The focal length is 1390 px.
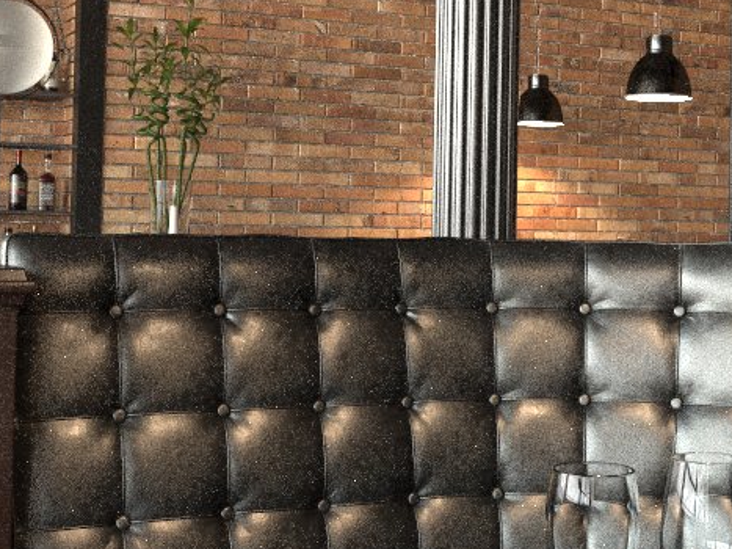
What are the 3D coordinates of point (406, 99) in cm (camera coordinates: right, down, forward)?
(22, -95, 750)

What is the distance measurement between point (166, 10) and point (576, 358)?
4.78 meters

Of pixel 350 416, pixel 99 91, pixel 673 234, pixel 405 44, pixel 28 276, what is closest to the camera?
pixel 28 276

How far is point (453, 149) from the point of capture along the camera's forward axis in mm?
3190

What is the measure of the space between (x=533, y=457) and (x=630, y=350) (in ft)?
0.89

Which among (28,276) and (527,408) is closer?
(28,276)

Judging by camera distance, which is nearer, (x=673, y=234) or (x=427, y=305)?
(x=427, y=305)

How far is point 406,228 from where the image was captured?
755 centimetres

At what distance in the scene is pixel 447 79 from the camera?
319cm

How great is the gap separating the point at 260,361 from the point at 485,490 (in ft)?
1.61

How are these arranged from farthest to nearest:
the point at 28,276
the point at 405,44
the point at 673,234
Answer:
the point at 673,234 > the point at 405,44 > the point at 28,276

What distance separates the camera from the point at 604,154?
26.4ft

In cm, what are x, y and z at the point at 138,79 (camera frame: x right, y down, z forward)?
(-107, -93, 666)

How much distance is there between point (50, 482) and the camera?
90.6 inches

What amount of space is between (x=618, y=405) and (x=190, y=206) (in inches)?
185

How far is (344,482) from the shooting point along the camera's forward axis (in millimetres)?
2506

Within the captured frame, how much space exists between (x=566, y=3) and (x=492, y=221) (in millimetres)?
4997

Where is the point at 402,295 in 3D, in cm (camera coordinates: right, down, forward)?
(7, 4, 262)

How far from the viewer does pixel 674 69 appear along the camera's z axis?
18.4 feet

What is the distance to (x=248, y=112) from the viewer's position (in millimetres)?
7161

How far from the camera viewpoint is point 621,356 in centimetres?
262

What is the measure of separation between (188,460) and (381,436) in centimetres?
36
